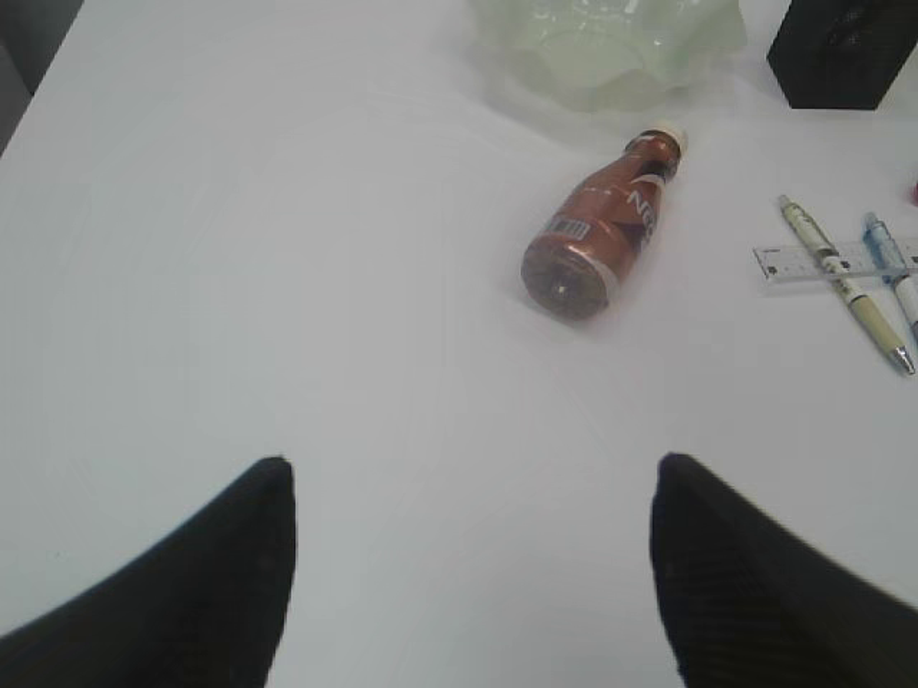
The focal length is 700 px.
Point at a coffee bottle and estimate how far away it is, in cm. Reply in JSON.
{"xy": [603, 238], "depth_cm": 39.0}
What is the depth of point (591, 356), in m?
0.410
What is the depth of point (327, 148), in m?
0.511
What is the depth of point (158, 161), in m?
0.493
